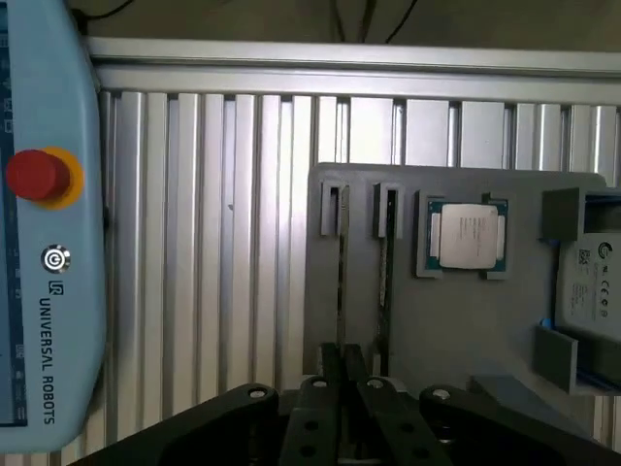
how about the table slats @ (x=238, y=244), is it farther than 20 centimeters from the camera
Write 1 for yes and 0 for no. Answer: 1
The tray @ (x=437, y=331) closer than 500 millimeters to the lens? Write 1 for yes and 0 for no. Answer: 1
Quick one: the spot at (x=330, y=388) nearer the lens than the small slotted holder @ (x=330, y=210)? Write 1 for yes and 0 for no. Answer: 1
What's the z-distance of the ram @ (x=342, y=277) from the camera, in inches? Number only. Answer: 10.5
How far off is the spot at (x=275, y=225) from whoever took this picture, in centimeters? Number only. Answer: 26.9
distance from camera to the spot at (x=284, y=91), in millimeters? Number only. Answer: 268
